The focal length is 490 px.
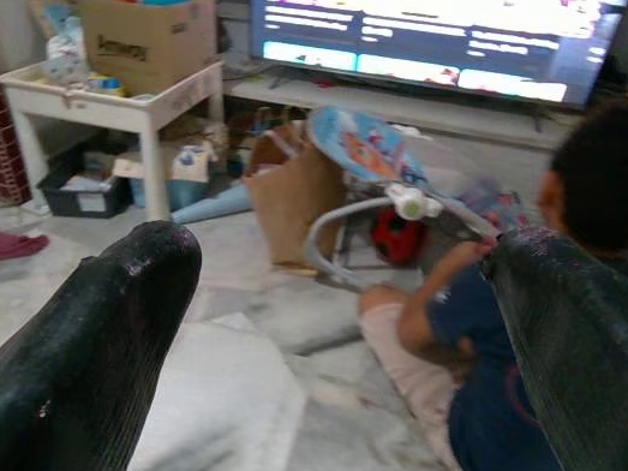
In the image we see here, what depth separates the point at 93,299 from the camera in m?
0.067

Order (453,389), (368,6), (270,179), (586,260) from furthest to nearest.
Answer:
1. (368,6)
2. (270,179)
3. (453,389)
4. (586,260)

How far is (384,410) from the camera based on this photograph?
99.5cm

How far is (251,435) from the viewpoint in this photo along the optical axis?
93.1 centimetres

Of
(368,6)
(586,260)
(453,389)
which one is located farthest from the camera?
(368,6)

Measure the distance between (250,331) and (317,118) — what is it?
21.12 inches

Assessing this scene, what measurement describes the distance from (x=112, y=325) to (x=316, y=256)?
115.5 cm

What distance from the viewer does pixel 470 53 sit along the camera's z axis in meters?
1.525

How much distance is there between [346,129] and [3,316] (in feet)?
3.072

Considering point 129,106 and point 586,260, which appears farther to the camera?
point 129,106

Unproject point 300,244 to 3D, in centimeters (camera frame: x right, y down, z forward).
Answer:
(-3.5, 2.2, 124.5)

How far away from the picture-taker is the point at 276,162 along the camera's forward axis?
50.51 inches

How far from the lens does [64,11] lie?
1391 mm

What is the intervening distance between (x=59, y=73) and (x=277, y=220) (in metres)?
0.740

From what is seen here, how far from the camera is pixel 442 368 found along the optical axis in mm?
920

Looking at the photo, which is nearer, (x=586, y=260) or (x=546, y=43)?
(x=586, y=260)

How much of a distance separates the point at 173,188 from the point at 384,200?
0.661 metres

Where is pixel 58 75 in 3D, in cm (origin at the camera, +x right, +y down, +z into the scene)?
(-70.3, -44.0, 130.2)

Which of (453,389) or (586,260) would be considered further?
(453,389)

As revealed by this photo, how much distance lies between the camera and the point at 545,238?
90 mm

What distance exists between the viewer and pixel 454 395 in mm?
872

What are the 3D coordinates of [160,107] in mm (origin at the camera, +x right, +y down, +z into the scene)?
(-405, -337, 1263)

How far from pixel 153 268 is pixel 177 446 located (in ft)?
3.062
